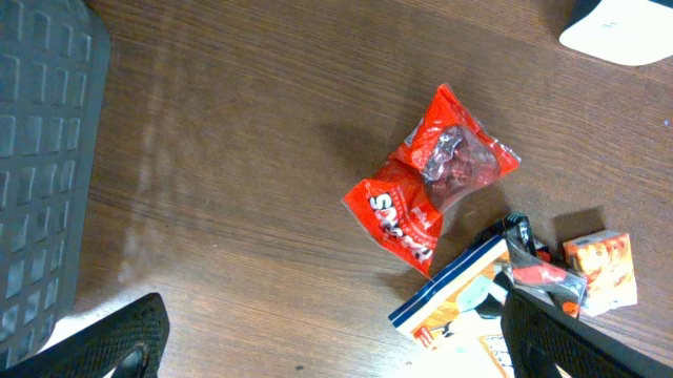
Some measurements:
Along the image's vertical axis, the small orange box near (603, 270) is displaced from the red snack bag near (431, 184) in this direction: down.
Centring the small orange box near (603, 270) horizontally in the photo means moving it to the left.
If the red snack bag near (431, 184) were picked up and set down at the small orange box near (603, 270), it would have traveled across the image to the right.
